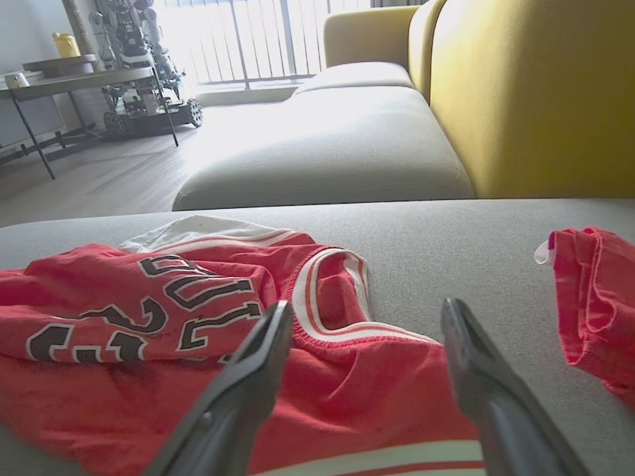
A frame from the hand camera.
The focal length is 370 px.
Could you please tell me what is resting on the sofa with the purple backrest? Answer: The backrest is actually yellow rather than purple, and pieces of clothing are resting on the sofa.
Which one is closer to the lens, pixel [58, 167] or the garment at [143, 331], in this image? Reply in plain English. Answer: The garment at [143, 331] is nearer the lens.
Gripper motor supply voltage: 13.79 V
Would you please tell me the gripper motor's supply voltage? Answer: The gripper motor's supply voltage is 13.79 V.
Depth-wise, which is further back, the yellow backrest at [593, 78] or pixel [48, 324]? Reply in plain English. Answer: The yellow backrest at [593, 78] is further away.
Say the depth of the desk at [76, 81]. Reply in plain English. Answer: Its depth is about 215.2 cm.
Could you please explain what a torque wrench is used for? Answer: A torque wrench is used to tighten a nut or bolt to a specific torque.
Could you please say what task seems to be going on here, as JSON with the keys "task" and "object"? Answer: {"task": "picking up or tidying clothes", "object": "red jersey"}
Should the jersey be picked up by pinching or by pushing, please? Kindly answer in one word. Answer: Pinching
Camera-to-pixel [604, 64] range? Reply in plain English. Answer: It's 43.8 cm away.
